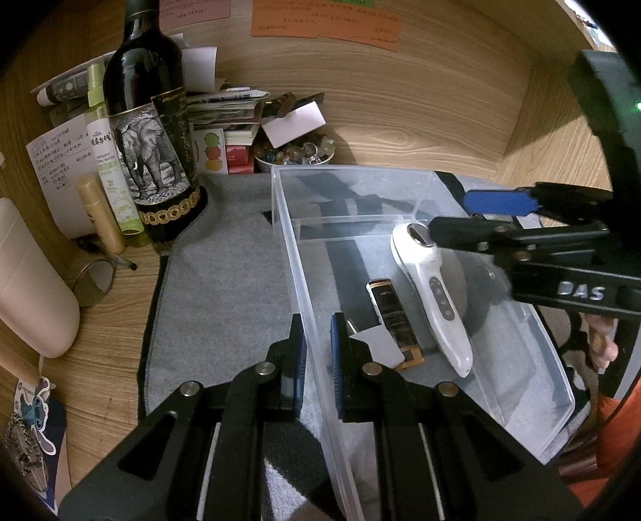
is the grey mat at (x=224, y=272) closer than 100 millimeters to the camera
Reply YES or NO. NO.
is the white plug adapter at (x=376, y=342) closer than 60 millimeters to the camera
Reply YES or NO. NO.
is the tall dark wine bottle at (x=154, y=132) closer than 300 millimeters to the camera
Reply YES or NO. YES.
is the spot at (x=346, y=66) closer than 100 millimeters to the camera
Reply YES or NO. NO.
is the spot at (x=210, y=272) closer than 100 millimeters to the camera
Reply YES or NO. NO.
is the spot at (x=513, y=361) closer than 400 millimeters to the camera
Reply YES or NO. YES.
